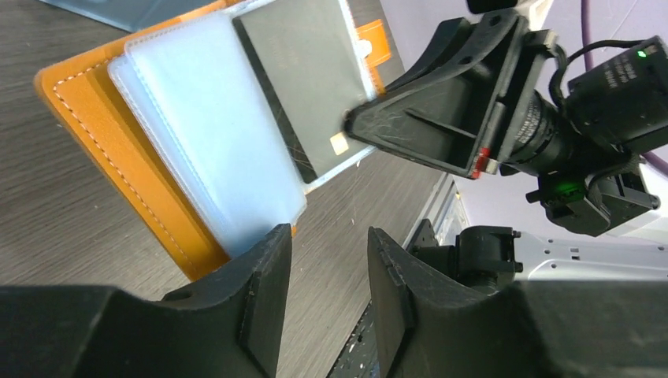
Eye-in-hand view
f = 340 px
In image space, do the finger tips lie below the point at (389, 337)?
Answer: Nope.
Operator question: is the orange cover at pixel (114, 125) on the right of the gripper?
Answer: Nope.
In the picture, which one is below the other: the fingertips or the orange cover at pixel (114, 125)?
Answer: The fingertips.
